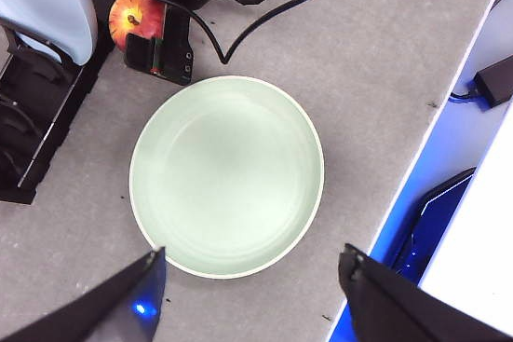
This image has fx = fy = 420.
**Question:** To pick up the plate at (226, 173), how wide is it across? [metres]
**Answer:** 0.198 m.

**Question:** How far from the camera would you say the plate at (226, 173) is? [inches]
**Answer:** 17.1 in.

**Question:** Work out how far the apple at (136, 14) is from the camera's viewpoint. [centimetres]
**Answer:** 41.6 cm.

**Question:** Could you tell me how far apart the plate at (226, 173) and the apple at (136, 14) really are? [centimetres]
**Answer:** 18.0 cm.

